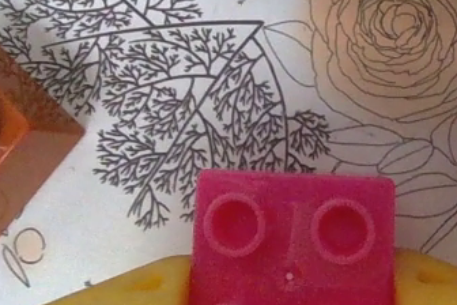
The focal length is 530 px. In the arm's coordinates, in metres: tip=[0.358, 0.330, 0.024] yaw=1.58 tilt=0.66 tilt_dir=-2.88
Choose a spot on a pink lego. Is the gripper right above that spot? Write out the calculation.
Pink lego: at (293, 260)
Spot straight below the gripper: (286, 282)
Offset right in the image ≈ 0.004 m
Offset up in the image ≈ 0.005 m
Image right, in the arm's axes = (cos(yaw), sin(yaw)) = (cos(1.58), sin(1.58)) = (-0.009, 1.000)
Image up, in the arm's axes = (-sin(yaw), cos(yaw)) = (-1.000, -0.009)
Move = offset right × image right + offset up × image up = 0.004 × (-0.009, 1.000) + 0.005 × (-1.000, -0.009) = (-0.005, 0.004) m
Target = tip + move = (0.358, 0.330) + (-0.005, 0.004) = (0.353, 0.334) m
Length of the move = √((-0.005)² + 0.004²) = 0.006 m
Lined up (within 0.02 m)? 0.006 < 0.02, so yes
